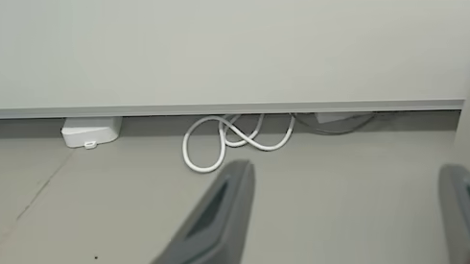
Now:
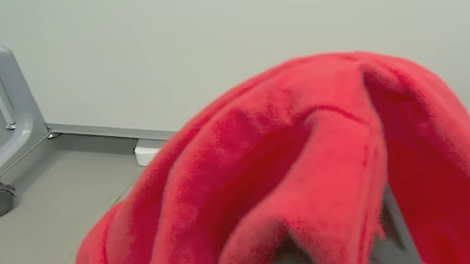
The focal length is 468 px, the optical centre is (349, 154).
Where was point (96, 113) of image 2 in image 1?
[14, 94]
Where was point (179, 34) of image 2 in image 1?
out of view
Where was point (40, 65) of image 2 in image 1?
out of view
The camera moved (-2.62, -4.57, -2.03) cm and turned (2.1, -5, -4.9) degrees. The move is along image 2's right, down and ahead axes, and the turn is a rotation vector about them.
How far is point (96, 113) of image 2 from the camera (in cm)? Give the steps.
In image 1: (14, 94)
Lens distortion: too large to triangulate
Estimated depth ~ 87.6 cm
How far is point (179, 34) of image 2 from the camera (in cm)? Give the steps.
In image 1: out of view, so can't triangulate
Estimated depth ~ 75.0 cm
